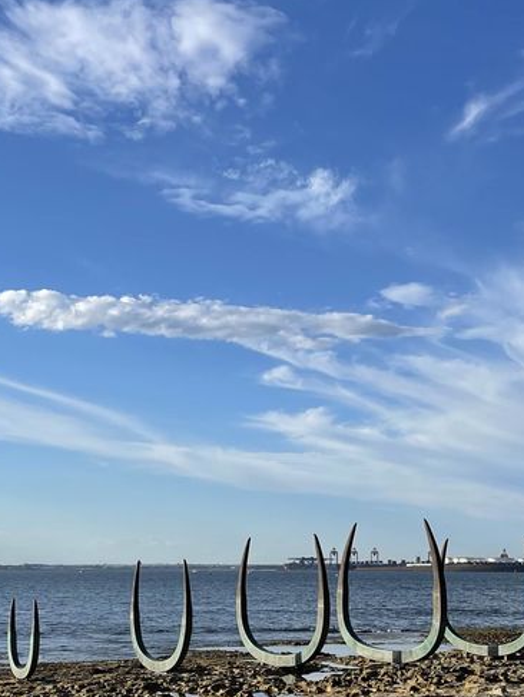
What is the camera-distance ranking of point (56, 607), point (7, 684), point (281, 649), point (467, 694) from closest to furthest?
1. point (467, 694)
2. point (7, 684)
3. point (281, 649)
4. point (56, 607)

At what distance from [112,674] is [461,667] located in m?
9.62

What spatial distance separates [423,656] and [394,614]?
37443mm

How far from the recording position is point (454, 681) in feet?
74.4

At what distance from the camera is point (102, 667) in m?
28.6

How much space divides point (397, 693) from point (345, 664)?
25.4ft

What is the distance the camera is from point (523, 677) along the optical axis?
23.1 m

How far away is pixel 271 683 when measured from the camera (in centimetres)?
2316

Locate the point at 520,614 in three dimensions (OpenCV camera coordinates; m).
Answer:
(15.45, 15.97, 56.49)

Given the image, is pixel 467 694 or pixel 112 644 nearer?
pixel 467 694

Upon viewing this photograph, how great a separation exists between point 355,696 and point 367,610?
4370 cm

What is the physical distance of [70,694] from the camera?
2179 centimetres

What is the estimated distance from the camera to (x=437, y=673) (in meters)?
24.8

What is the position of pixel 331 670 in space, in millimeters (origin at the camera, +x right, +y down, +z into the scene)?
(1933, 9065, 26666)

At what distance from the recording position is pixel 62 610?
64.7 m

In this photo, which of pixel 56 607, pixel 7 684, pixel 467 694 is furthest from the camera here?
pixel 56 607

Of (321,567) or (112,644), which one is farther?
(112,644)

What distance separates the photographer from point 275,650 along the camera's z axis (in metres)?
31.9

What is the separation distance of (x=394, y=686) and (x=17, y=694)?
8.70 meters

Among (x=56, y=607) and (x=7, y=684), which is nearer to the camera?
(x=7, y=684)

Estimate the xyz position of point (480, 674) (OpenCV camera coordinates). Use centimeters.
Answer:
(553, 831, 2389)

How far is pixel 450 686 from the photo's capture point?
2184 centimetres

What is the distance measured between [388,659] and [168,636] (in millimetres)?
23276
